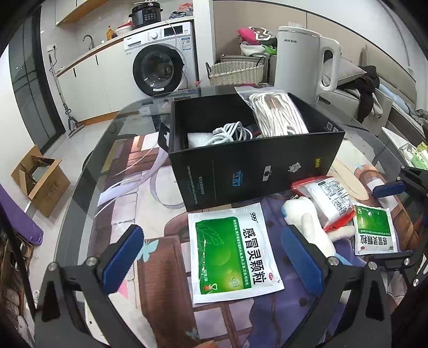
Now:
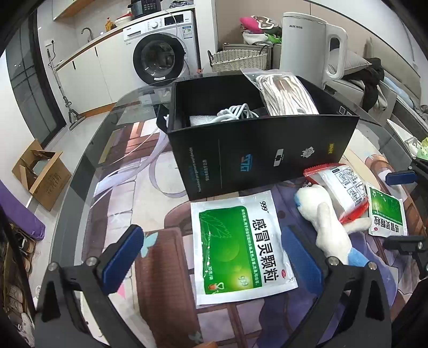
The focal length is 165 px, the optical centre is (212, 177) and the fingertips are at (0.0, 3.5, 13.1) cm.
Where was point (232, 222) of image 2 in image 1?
[225, 230]
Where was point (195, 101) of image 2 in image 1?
[193, 119]
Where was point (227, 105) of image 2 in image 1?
[222, 122]
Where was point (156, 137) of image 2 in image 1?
[156, 152]
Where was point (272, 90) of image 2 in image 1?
[264, 109]
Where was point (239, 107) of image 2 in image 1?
[233, 125]
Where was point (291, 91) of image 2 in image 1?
[282, 109]
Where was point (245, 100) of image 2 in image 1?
[239, 117]
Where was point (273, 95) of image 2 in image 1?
[264, 114]
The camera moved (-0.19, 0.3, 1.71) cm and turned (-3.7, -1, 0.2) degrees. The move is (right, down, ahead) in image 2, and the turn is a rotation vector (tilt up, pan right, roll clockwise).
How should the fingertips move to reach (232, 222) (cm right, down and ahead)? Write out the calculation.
Same point in image 1: (225, 230)
Lens distortion: small
Corrected for the turn = (225, 230) rotated by (3.7, 1, -0.2) degrees = (228, 218)
Parallax in x = 228 - 232 = -4 px, too small to triangulate
Depth by eye ≈ 12.7 cm
Right of the camera = (x - centre x) × depth / focal length = (232 - 212) × 12.7 / 165 = 1.5 cm
Down from the camera = (y - centre y) × depth / focal length = (222 - 177) × 12.7 / 165 = 3.5 cm
From the fingertips = (right, down, depth) - fingertips = (1.5, 3.5, 12.7) - (0.0, 3.5, 13.1) = (1.5, 0.0, -0.4) cm
Would closing now pinch that exact spot? yes
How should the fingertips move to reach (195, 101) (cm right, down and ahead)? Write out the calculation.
Same point in image 1: (193, 119)
Lens distortion: small
Corrected for the turn = (193, 119) rotated by (3.7, 1, -0.2) degrees = (195, 107)
Parallax in y = 107 - 101 = 6 px, too small to triangulate
Depth by eye ≈ 18.8 cm
Right of the camera ≈ -2.1 cm
Down from the camera ≈ -9.4 cm
From the fingertips = (right, down, depth) - fingertips = (-2.1, -9.4, 18.8) - (0.0, 3.5, 13.1) = (-2.1, -12.9, 5.7) cm
Would closing now pinch that exact spot? no
